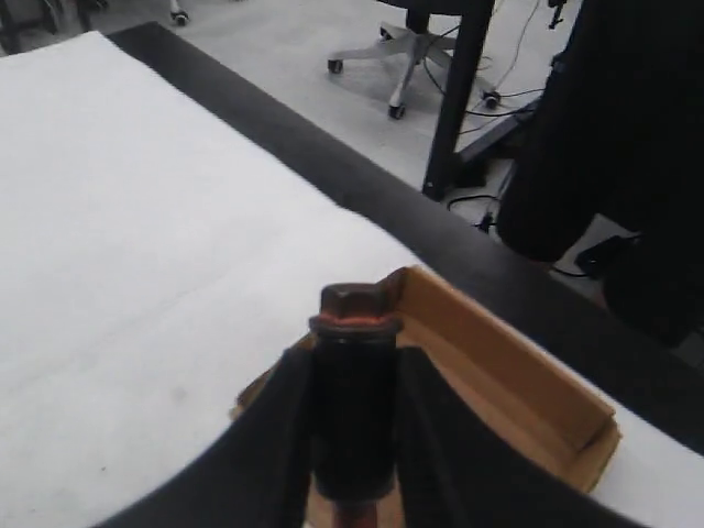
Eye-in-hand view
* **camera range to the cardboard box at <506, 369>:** 32 cm
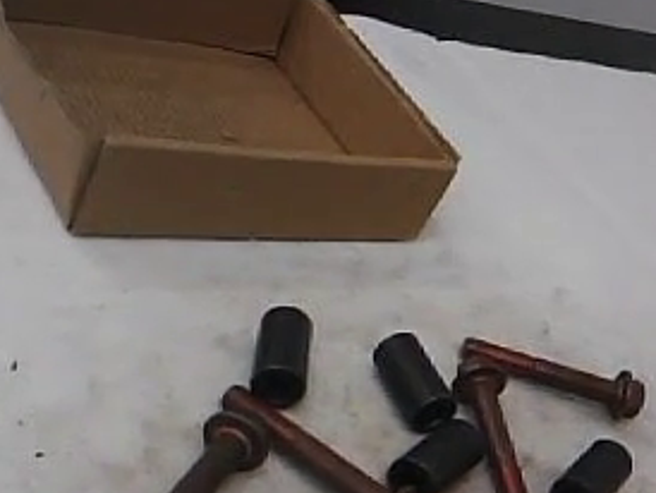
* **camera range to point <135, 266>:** 41 cm
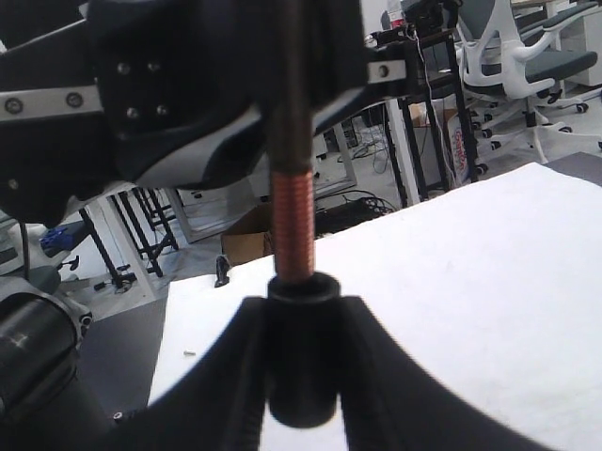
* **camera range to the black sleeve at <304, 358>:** 10 cm
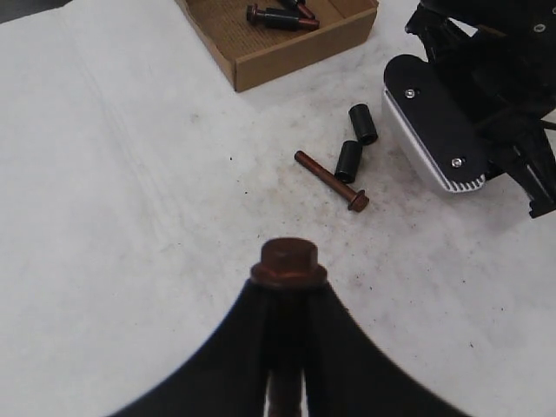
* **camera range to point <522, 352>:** 30 cm
